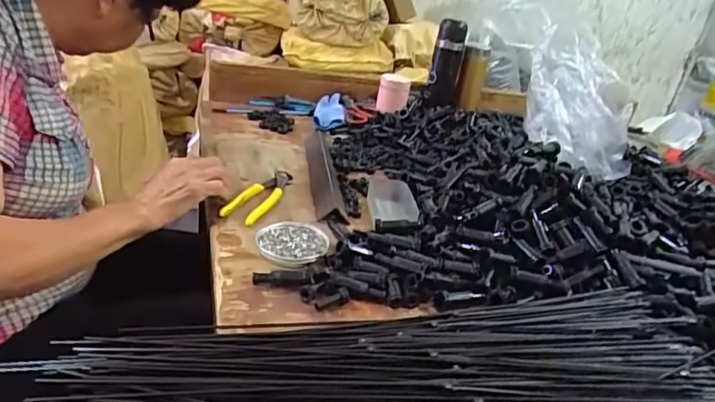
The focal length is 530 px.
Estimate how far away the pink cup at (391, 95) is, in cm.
116.3
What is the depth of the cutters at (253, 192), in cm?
79.1
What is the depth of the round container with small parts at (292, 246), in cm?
69.0
